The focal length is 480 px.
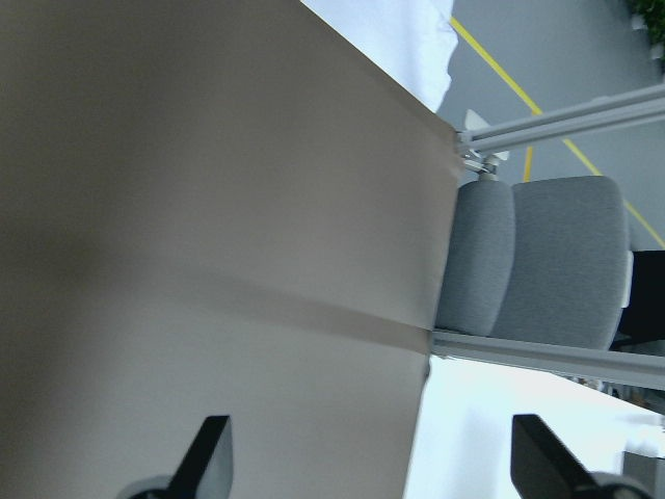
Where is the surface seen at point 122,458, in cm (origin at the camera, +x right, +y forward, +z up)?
(-16.4, 37.1, -16.3)

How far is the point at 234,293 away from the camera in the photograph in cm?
43.8

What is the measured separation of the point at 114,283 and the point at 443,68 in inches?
25.18

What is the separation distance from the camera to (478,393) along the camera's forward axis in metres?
0.744

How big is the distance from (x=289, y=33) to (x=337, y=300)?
0.286 metres

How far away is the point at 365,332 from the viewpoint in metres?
0.540

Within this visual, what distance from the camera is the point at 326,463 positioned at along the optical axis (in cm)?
49.8

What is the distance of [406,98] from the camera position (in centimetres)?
62.3

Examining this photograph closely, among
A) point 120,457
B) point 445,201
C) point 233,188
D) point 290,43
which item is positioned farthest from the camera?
point 445,201

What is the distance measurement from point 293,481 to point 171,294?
0.225 meters

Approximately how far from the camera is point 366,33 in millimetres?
681

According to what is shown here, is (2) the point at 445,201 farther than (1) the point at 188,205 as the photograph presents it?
Yes

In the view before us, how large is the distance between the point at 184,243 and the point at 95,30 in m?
0.174

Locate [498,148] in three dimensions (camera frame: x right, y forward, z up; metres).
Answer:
(0.244, 0.713, 0.148)

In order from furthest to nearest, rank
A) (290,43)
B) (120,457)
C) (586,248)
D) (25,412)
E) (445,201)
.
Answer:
(586,248) → (445,201) → (290,43) → (120,457) → (25,412)

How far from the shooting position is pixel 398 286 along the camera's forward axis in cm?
58.0

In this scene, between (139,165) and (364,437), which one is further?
(364,437)

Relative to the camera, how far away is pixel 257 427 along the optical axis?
0.448 metres

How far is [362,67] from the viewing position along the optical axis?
1.875ft

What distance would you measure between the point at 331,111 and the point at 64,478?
41.6cm

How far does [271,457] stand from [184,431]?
0.318ft

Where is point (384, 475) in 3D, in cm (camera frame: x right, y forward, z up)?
(5.8, 54.7, -26.0)
